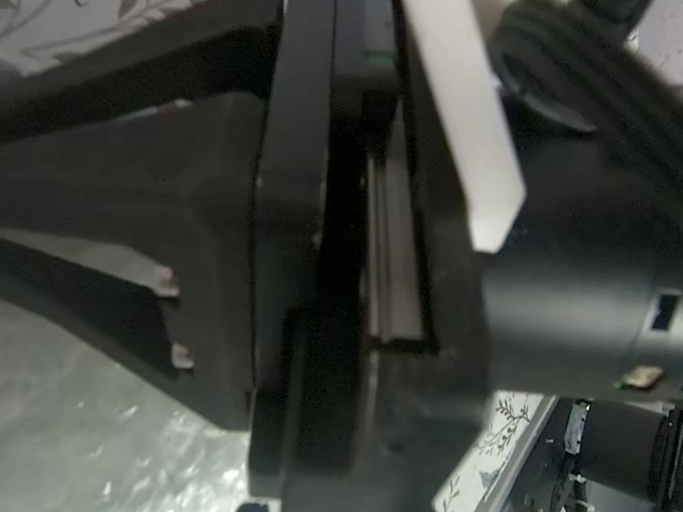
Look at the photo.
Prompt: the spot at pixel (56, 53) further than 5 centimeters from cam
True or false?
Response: True.

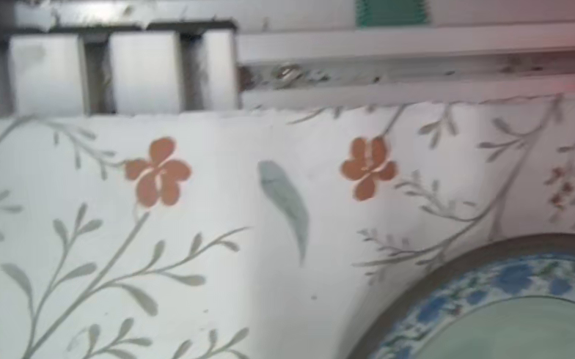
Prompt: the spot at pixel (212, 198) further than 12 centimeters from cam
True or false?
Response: True.

